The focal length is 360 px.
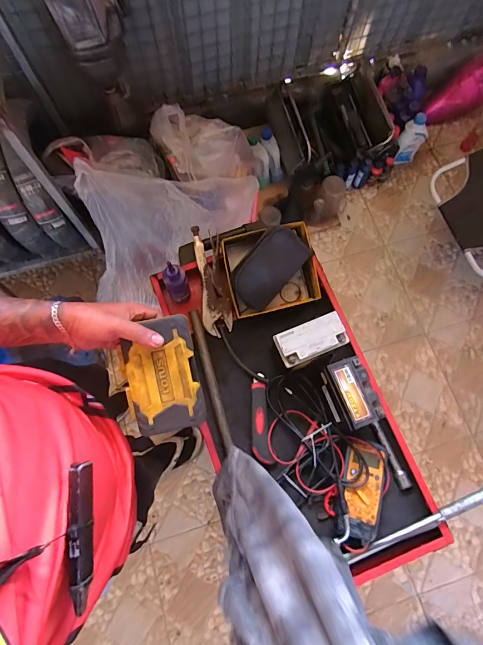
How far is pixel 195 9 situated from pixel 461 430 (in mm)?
1726

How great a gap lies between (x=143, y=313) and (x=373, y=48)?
5.468 ft

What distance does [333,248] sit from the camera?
1.552 meters

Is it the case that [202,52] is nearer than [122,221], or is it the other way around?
[122,221]

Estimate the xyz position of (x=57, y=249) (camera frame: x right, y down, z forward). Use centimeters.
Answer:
(-61.2, -24.3, 120.9)

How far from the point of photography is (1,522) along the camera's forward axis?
250mm

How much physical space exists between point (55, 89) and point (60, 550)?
1.405 m

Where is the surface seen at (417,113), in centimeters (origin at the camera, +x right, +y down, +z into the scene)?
(71.5, -84.6, 147.6)

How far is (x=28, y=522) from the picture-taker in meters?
0.266

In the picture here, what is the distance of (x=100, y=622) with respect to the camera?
1168 millimetres

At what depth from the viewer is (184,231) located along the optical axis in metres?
1.117

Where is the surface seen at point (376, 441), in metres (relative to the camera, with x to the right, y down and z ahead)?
(0.249, 0.218, 0.668)

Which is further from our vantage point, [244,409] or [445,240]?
[445,240]

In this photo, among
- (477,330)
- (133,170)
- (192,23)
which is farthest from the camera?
(477,330)

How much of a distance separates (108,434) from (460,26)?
2.078 m

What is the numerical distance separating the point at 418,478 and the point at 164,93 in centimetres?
153.7

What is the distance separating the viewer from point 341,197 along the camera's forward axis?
1476 millimetres

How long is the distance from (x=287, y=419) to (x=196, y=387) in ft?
0.839

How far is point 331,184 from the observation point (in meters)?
1.474

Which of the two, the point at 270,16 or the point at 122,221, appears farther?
the point at 270,16

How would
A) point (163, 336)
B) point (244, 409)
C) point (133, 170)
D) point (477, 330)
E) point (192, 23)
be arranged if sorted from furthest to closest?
1. point (477, 330)
2. point (192, 23)
3. point (133, 170)
4. point (244, 409)
5. point (163, 336)

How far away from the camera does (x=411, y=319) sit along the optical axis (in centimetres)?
146.6

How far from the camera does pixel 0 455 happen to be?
290 mm
